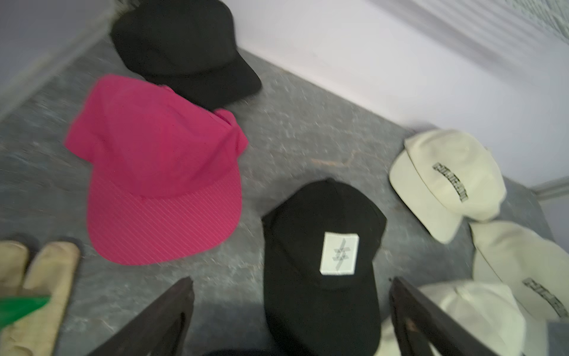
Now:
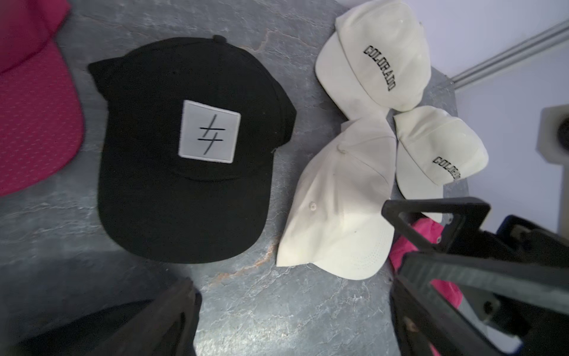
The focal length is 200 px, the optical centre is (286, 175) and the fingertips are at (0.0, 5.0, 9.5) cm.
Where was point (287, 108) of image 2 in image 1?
[382, 221]
